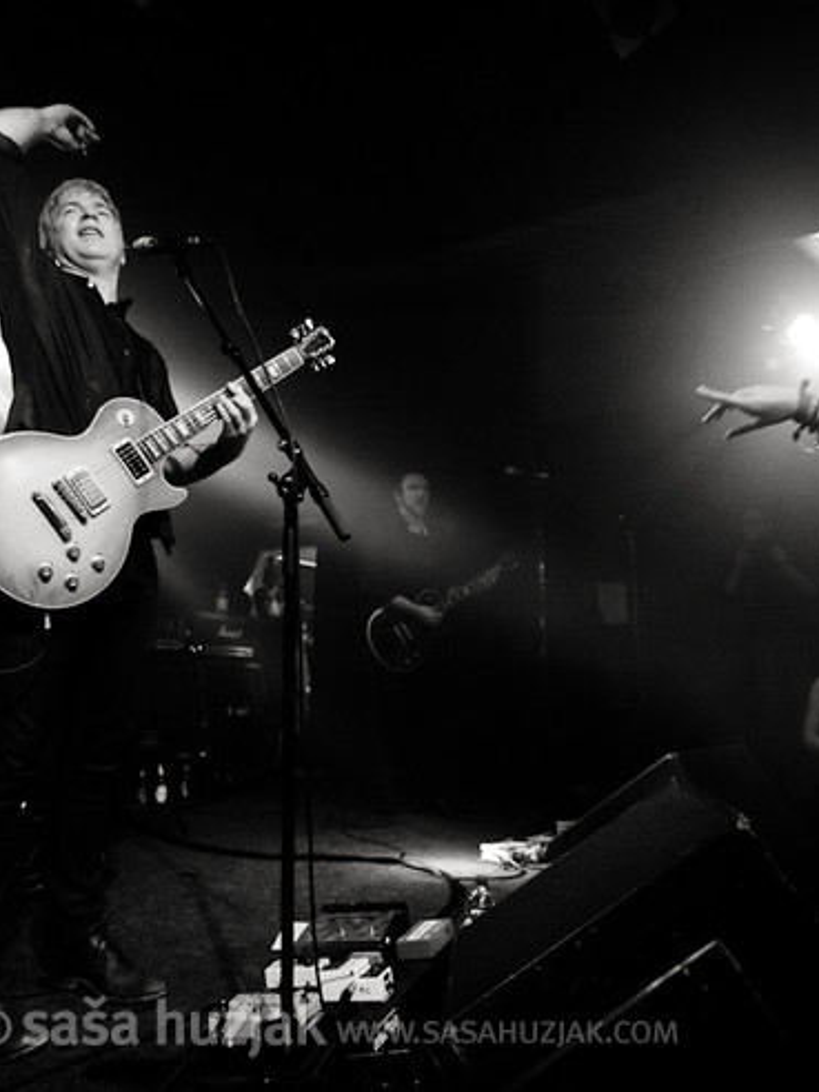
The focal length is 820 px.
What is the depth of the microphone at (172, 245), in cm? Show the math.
Edge pixels: (128, 247), (215, 245)
Physical span parallel to the image plane ~ 22.3 cm
Apparent span = sqrt((215 - 128)**2 + (247 - 245)**2) = 87 px
Depth = focal length * physical span / apparent span = 820 * 22.3 / 87 = 210.2 cm
